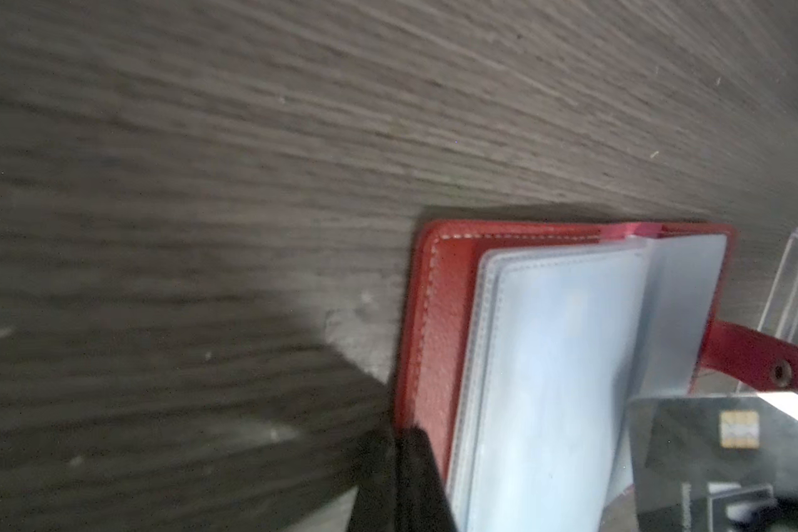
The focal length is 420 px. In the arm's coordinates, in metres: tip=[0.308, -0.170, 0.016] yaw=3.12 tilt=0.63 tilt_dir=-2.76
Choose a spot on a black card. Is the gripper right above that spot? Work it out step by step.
Black card: at (725, 453)
Where the gripper would land: (386, 462)
Error right in the image ≈ 0.082 m
Error up in the image ≈ -0.011 m (measured parallel to the ground, though from here the point appears above the landing spot)
Image right, in the arm's axes = (cos(yaw), sin(yaw)) = (cos(3.12), sin(3.12)) = (-1.000, 0.022)
Image up, in the arm's axes = (-sin(yaw), cos(yaw)) = (-0.022, -1.000)
Move = error right * image right + error up * image up = 0.082 * (-1.000, 0.022) + (-0.011) * (-0.022, -1.000) = (-0.082, 0.013) m
Target = tip + move = (0.308, -0.170) + (-0.082, 0.013) = (0.226, -0.157) m
Distance to move = sqrt((-0.082)^2 + 0.013^2) = 0.083 m
Lined up (within 0.02 m)? 0.083 >= 0.02, so no
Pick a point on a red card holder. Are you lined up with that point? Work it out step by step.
Red card holder: at (770, 364)
Where the gripper would land: (386, 462)
Error right in the image ≈ 0.139 m
Error up in the image ≈ -0.008 m (measured parallel to the ground, though from here the point appears above the landing spot)
Image right, in the arm's axes = (cos(yaw), sin(yaw)) = (cos(3.12), sin(3.12)) = (-1.000, 0.022)
Image up, in the arm's axes = (-sin(yaw), cos(yaw)) = (-0.022, -1.000)
Move = error right * image right + error up * image up = 0.139 * (-1.000, 0.022) + (-0.008) * (-0.022, -1.000) = (-0.139, 0.011) m
Target = tip + move = (0.308, -0.170) + (-0.139, 0.011) = (0.169, -0.159) m
Distance to move = sqrt((-0.139)^2 + 0.011^2) = 0.139 m
Lined up (within 0.02 m)? 0.139 >= 0.02, so no
